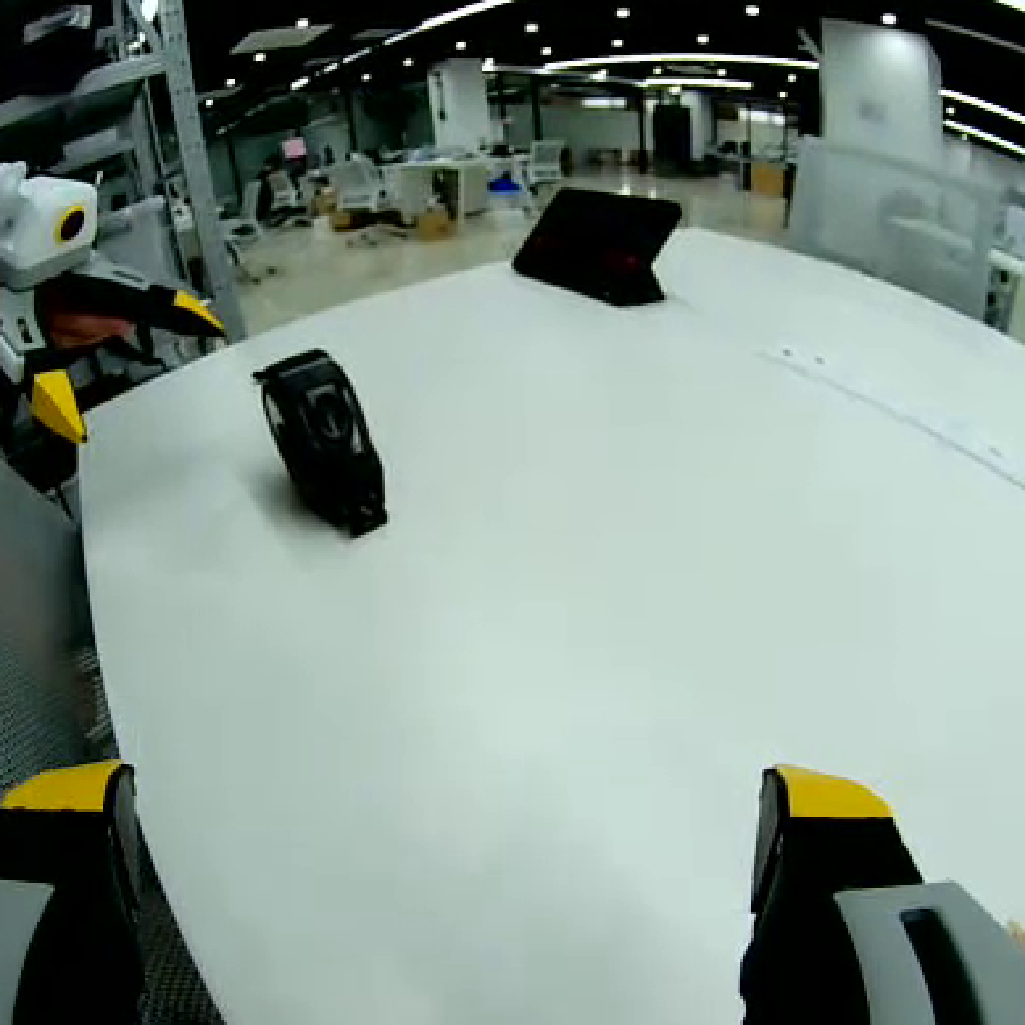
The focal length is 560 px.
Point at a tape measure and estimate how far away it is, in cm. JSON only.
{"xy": [322, 433], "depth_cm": 29.3}
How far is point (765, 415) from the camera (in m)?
0.369
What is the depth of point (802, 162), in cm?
83.5
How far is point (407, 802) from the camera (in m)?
0.183
